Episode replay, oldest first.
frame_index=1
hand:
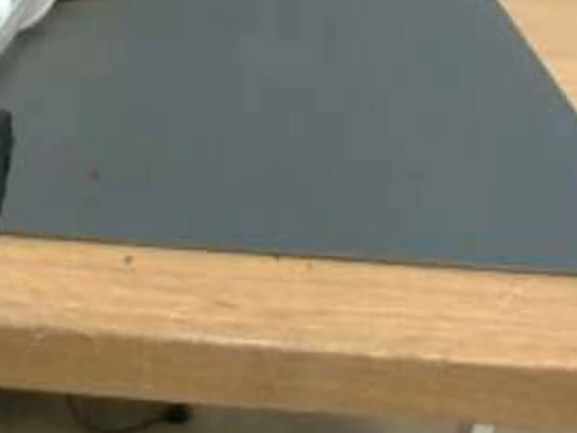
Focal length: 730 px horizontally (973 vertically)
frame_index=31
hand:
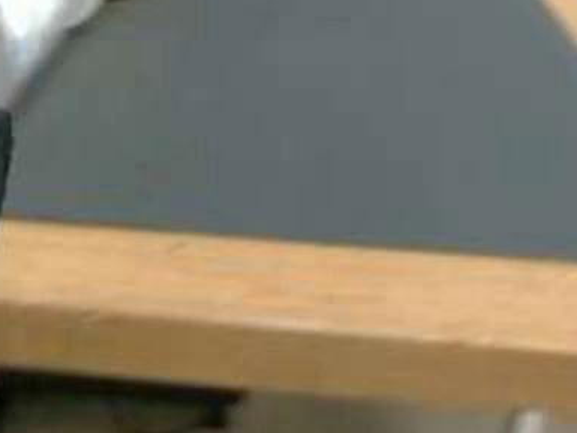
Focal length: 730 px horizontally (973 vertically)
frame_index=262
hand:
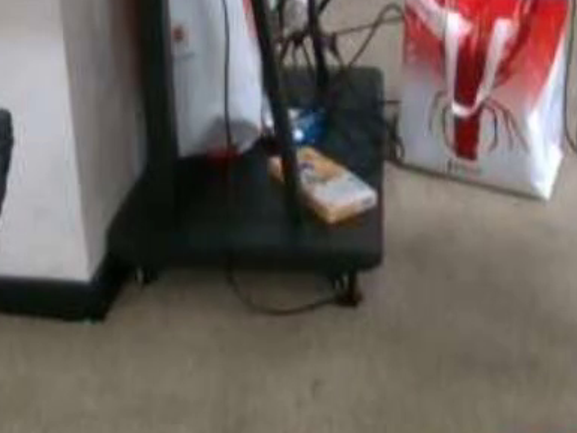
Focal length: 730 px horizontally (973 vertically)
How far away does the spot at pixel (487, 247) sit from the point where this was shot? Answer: 118.6 cm
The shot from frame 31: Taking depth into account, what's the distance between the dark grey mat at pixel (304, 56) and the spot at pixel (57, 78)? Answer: 12.9 cm
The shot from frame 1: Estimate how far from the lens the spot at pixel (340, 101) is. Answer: 36.0 cm
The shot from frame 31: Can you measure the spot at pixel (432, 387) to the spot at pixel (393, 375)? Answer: 1.3 cm
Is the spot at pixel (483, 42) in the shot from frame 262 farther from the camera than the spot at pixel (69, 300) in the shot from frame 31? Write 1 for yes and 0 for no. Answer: 1
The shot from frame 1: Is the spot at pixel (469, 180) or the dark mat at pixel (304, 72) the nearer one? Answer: The spot at pixel (469, 180)
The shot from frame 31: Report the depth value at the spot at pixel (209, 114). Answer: 33.3 cm
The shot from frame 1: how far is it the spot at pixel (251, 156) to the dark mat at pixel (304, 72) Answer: 8.0 cm
